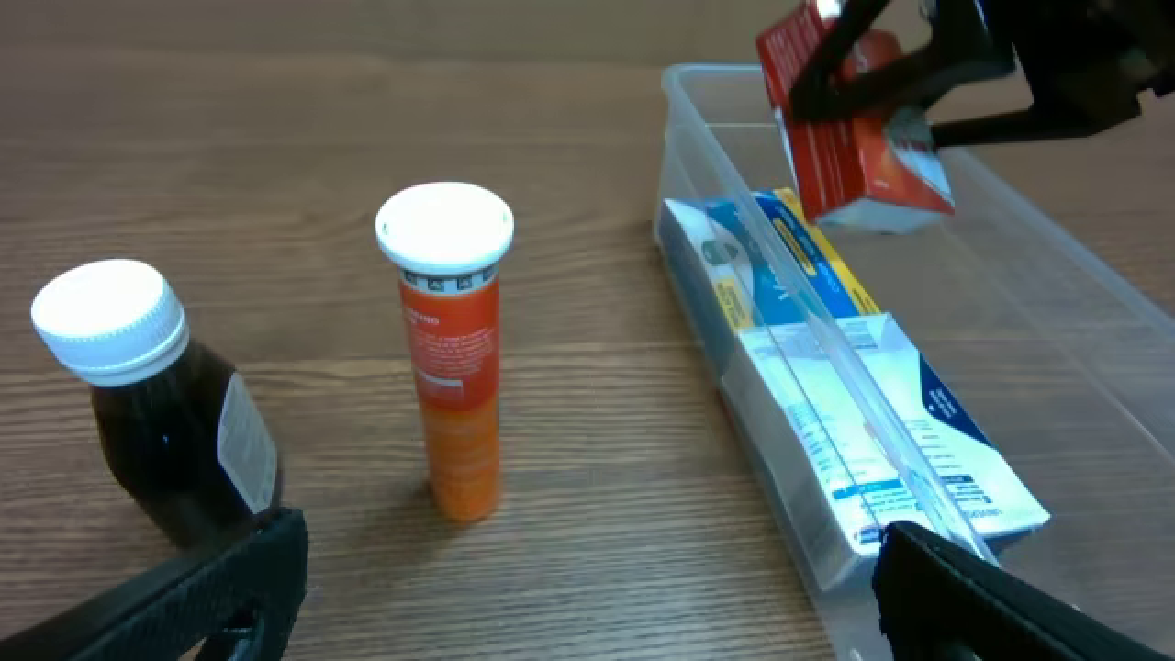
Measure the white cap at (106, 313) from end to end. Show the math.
Physical span: about 3.3 cm
Opposite edges: (82, 265), (139, 379)
Apparent span = sqrt((139 - 82)^2 + (379 - 265)^2) = 127 px
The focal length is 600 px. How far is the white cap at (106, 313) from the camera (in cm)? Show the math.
Distance from the camera = focal length * physical span / apparent span = 600 * 3.3 / 127 = 15.6 cm
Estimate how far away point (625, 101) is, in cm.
51.7
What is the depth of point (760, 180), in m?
0.38
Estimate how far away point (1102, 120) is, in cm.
21.1
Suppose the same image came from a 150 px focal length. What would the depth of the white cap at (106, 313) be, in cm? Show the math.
Distance from the camera = focal length * physical span / apparent span = 150 * 3.3 / 127 = 3.9 cm
